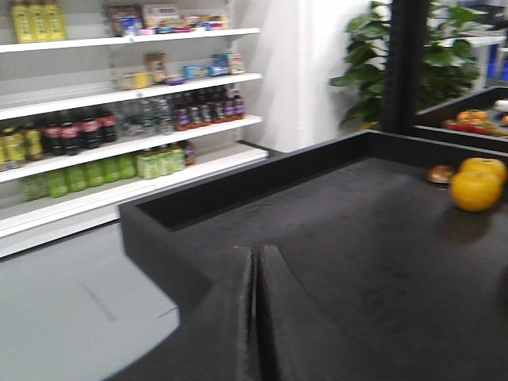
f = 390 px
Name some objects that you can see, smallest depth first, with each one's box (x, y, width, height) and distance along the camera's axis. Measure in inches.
1. yellow orange fruit: [449, 171, 53, 41], 30.3 in
2. yellow orange fruit: [459, 157, 49, 26], 31.2 in
3. yellow drink bottle: [11, 0, 24, 43], 78.8 in
4. white shelf: [0, 73, 262, 48], 81.7 in
5. yellow drink bottle: [28, 0, 21, 41], 82.0 in
6. yellow drink bottle: [43, 0, 24, 40], 82.7 in
7. white shelf: [0, 144, 267, 93], 86.0 in
8. dark soda bottle: [44, 114, 20, 42], 88.2 in
9. dark soda bottle: [60, 110, 19, 46], 88.4 in
10. dark soda bottle: [80, 107, 21, 42], 92.5 in
11. dark soda bottle: [97, 109, 20, 33], 96.2 in
12. white shelf: [0, 115, 262, 68], 96.3 in
13. snack box: [141, 4, 40, 24], 99.4 in
14. clear plastic bottle: [156, 98, 19, 37], 103.0 in
15. clear plastic bottle: [140, 99, 16, 36], 103.6 in
16. snack box: [183, 65, 24, 15], 110.6 in
17. dark soda bottle: [233, 90, 12, 29], 112.7 in

